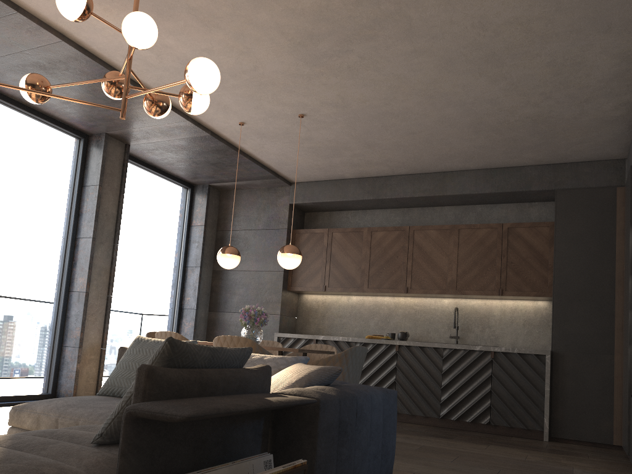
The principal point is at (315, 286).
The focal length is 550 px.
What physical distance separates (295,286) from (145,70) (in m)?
3.58

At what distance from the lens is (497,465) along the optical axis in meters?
4.17

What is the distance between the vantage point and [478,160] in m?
6.22

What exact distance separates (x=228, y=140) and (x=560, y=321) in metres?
4.18

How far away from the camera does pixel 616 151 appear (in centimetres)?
568

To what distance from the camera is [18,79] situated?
4958 mm

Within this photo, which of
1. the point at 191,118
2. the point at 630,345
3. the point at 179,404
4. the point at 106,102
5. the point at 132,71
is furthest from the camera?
the point at 191,118

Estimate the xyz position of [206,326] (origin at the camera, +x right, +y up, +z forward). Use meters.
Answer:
(-1.58, -0.57, 7.88)

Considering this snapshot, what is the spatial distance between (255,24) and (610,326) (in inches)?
179

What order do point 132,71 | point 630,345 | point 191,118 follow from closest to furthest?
point 132,71 < point 630,345 < point 191,118

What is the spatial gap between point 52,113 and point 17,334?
2.32 metres

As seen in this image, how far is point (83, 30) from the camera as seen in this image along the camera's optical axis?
4164mm

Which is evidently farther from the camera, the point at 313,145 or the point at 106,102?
the point at 313,145

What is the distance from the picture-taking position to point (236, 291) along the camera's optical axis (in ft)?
25.5

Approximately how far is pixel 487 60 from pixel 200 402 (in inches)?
141

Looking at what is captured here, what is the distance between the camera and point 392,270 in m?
6.96

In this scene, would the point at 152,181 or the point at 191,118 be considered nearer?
the point at 191,118

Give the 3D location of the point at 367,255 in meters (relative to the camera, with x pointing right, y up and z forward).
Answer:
(0.67, 0.42, 7.12)

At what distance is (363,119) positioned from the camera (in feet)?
17.6

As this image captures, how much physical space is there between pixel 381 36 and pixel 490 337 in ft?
13.1

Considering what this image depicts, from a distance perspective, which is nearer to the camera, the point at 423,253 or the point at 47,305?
the point at 47,305

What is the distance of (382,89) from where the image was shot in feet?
15.5

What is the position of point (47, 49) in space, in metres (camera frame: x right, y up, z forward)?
(-2.16, 1.91, 4.39)
